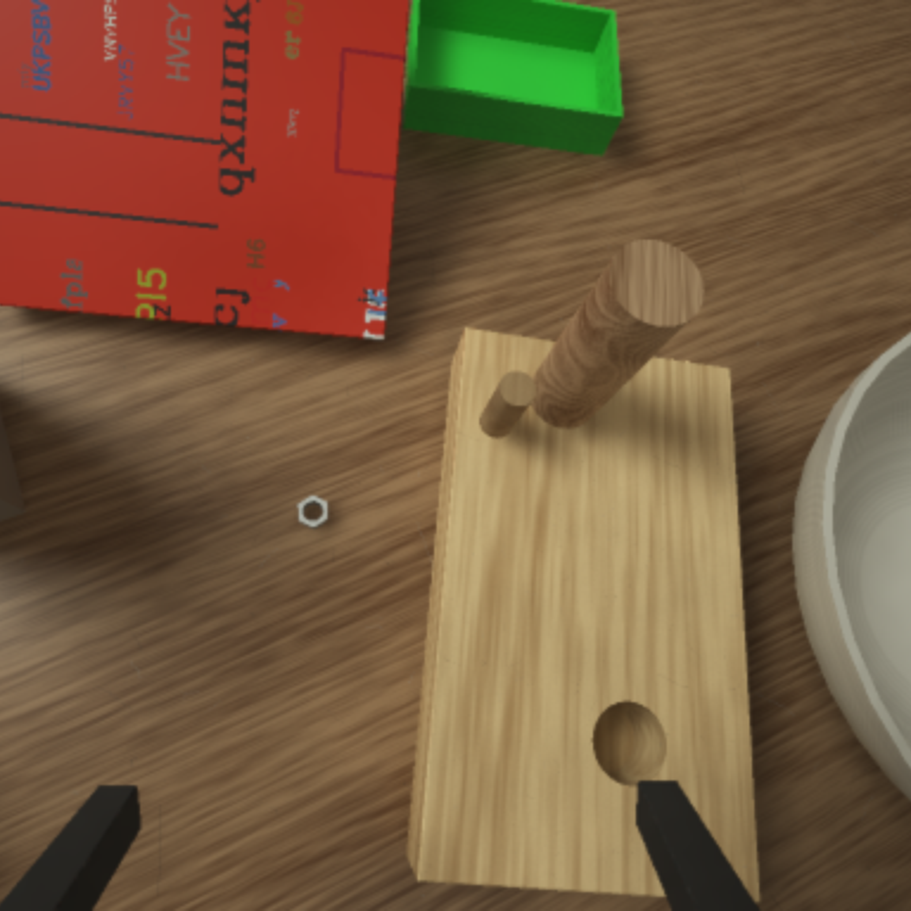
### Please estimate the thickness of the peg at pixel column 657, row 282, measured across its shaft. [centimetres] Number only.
2.4

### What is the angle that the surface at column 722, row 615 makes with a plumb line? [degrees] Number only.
90

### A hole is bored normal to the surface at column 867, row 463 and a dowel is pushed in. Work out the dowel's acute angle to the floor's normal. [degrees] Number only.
33

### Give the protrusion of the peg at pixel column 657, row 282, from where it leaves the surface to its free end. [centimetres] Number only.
7.0

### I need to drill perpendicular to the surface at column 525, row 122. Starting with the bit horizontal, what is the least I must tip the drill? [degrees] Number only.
0

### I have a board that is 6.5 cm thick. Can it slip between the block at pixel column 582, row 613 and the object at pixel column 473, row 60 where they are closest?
Yes.

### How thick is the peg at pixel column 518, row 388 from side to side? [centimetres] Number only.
1.1

